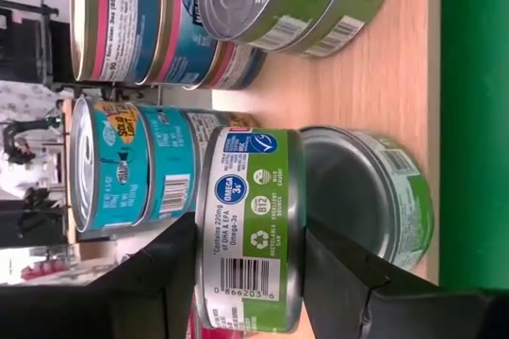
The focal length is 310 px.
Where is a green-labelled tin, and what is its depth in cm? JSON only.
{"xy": [268, 24], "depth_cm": 13.4}
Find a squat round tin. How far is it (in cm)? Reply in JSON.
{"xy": [108, 140], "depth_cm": 16.5}
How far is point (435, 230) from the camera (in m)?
0.131
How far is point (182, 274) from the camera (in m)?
0.063
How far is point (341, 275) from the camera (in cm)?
6.9
